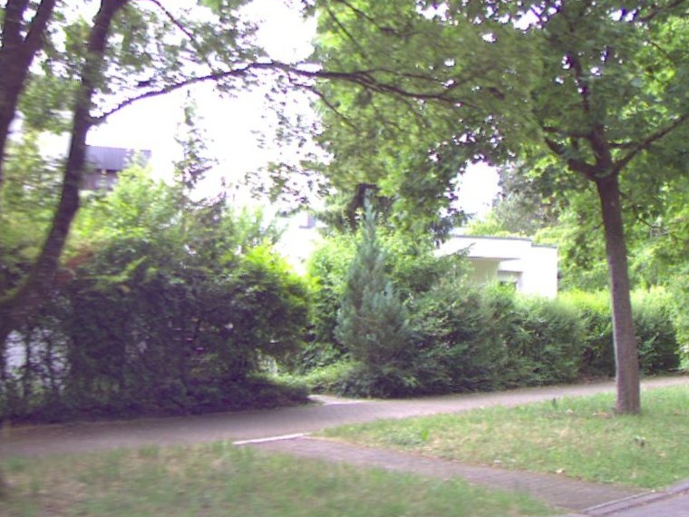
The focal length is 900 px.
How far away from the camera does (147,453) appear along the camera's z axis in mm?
8743

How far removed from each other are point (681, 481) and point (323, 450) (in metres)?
3.43

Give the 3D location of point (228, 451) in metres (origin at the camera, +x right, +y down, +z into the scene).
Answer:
(-1.14, 1.81, 8.67)

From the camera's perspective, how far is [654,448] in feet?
32.8

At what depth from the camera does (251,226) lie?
669 inches

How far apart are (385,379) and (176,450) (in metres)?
8.37

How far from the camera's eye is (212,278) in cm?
1392

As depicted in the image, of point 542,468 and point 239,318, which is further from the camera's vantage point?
point 239,318

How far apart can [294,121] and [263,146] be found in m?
0.40

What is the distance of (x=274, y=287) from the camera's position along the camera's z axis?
47.0ft

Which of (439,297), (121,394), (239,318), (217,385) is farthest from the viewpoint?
(439,297)

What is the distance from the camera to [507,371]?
20196 mm

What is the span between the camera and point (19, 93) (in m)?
5.59

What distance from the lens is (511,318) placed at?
21010mm

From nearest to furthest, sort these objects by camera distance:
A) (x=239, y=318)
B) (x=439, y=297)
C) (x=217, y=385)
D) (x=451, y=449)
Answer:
1. (x=451, y=449)
2. (x=217, y=385)
3. (x=239, y=318)
4. (x=439, y=297)

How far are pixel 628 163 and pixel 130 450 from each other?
934 centimetres

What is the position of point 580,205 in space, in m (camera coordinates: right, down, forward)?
(3.67, -0.80, 15.44)

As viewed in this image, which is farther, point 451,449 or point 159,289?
point 159,289

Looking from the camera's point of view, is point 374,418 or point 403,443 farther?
point 374,418

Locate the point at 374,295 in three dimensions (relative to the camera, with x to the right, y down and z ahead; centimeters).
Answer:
(53, 67, 1750)

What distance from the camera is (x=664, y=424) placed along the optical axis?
451 inches

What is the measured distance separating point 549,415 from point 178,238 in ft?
18.7

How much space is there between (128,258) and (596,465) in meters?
6.67
